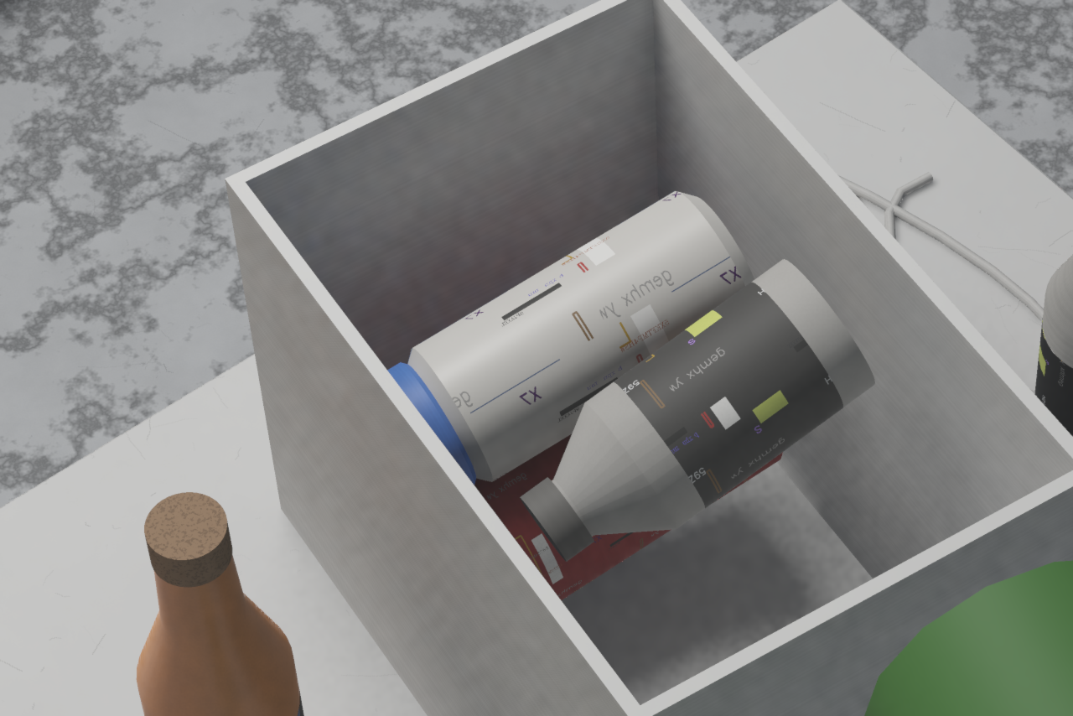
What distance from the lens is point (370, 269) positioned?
1.50m

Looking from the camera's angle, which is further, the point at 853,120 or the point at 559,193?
the point at 853,120

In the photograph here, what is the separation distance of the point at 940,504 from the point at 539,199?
219mm

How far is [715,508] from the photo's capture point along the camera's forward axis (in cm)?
157.9

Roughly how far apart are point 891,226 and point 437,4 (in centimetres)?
109.2

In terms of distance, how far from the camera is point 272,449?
1.56 metres

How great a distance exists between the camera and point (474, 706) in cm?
144.5

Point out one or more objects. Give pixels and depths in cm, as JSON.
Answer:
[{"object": "jar", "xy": [569, 334], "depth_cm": 141.6}]

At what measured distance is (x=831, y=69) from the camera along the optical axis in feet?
5.71

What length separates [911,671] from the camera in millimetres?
1085

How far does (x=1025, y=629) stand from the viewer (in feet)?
3.51

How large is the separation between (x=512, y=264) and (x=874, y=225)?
0.700 feet

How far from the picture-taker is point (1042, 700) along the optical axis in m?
1.06

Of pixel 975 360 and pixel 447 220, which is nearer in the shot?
pixel 975 360

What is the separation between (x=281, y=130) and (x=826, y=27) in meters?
0.95

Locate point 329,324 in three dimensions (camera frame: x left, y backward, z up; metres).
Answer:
(0.079, -1.379, 0.013)

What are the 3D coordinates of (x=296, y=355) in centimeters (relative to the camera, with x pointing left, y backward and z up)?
(9.5, -144.5, 0.1)
